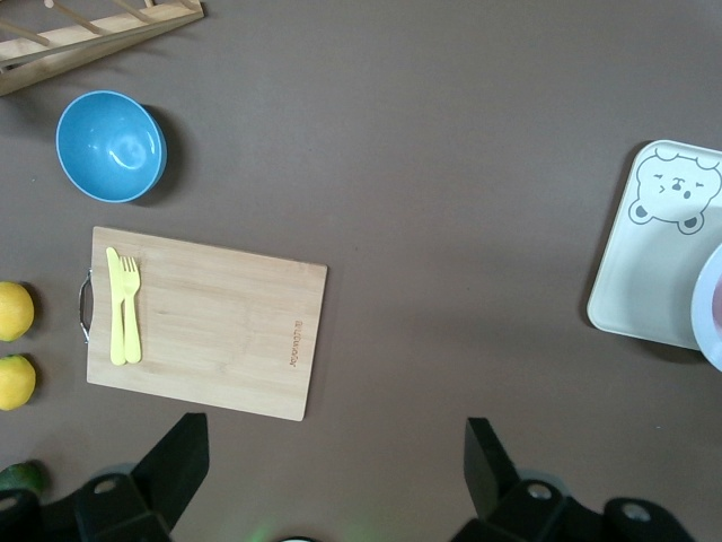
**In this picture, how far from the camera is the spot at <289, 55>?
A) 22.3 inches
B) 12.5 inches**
A)

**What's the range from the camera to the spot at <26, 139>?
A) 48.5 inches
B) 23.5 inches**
B)

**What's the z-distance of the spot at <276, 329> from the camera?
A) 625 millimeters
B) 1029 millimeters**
A)

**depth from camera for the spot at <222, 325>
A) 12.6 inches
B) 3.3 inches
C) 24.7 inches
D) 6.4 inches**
C)

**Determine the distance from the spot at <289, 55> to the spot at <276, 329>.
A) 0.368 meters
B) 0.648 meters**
A)

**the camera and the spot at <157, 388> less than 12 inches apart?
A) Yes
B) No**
B)

